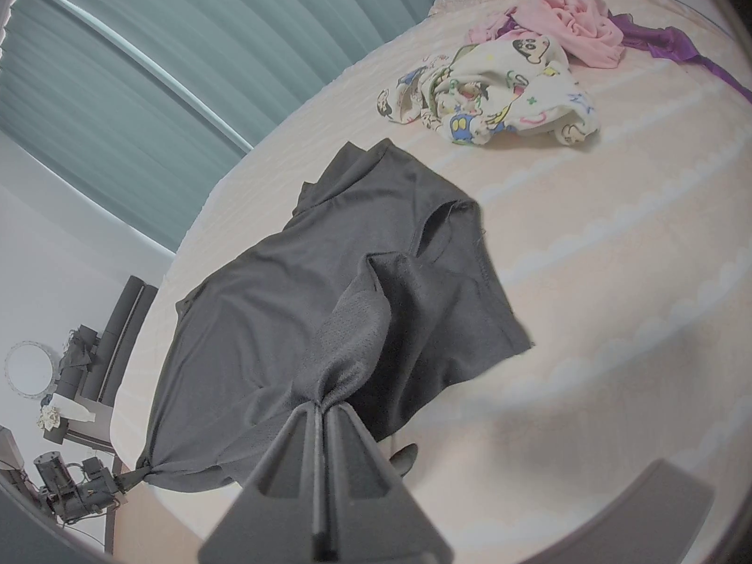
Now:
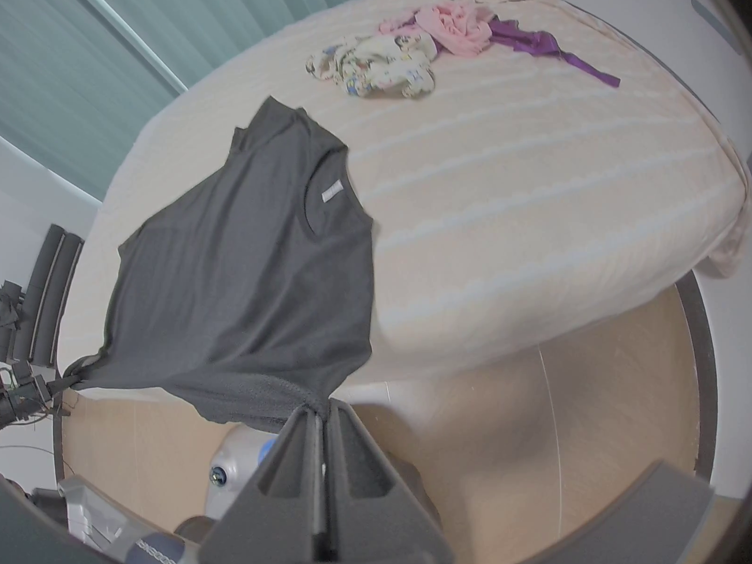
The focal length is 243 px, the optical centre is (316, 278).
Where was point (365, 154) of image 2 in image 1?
[523, 278]
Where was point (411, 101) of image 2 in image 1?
[574, 153]
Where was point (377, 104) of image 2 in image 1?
[514, 159]
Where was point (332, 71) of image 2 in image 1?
[418, 109]
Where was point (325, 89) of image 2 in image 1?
[413, 135]
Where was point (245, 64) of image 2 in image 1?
[305, 117]
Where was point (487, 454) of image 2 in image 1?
out of view
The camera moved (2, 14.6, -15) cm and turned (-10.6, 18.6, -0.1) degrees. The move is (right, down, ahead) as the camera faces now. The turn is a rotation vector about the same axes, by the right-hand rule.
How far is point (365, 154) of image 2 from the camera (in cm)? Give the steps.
Match in image 1: (523, 278)
Lens distortion: too large to triangulate
Depth ≈ 31.7 cm
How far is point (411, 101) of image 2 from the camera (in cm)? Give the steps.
Match in image 1: (574, 153)
Lens distortion: too large to triangulate
Depth ≈ 32.1 cm
